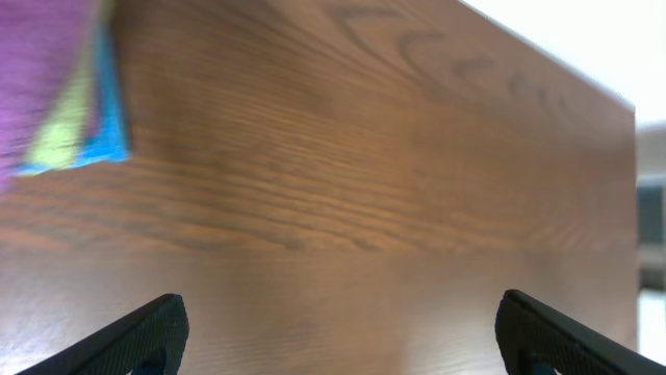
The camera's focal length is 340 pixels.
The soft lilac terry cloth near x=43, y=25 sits 11.0 inches from the gripper's fingertips.
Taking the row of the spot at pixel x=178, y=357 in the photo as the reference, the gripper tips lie above it.
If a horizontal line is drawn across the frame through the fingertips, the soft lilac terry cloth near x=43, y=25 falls above it.
